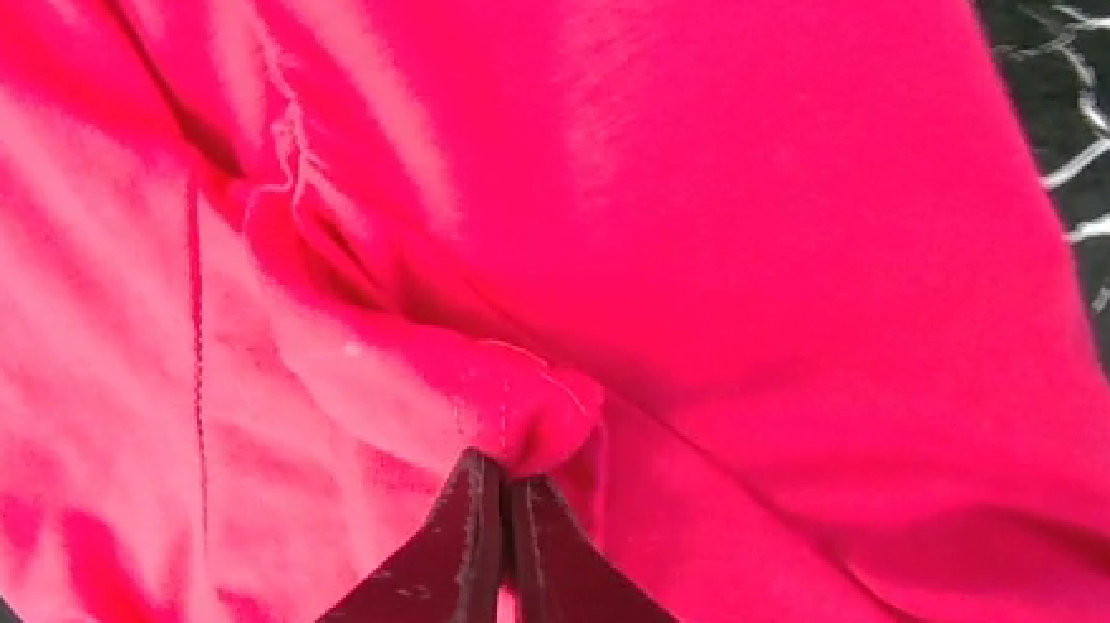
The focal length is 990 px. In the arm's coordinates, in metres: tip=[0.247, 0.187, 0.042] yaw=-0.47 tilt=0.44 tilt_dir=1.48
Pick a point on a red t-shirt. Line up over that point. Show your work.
Red t-shirt: at (520, 425)
Spot straight below the gripper: (533, 399)
Error right in the image ≈ 0.002 m
Error up in the image ≈ 0.009 m, after correcting for the viewing angle (in raw pixels, the point is below the landing spot)
Image right, in the arm's axes = (cos(yaw), sin(yaw)) = (cos(-0.47), sin(-0.47)) = (0.892, -0.453)
Image up, in the arm's axes = (-sin(yaw), cos(yaw)) = (0.453, 0.892)
Move = error right · image right + error up · image up = 0.002 · (0.892, -0.453) + 0.009 · (0.453, 0.892) = (0.006, 0.007) m
New position = tip + move = (0.247, 0.187) + (0.006, 0.007) = (0.253, 0.194) m
Distance to move = √(0.006² + 0.007²) = 0.009 m
Lined up before moving (within 0.02 m)? 0.009 < 0.02, so yes
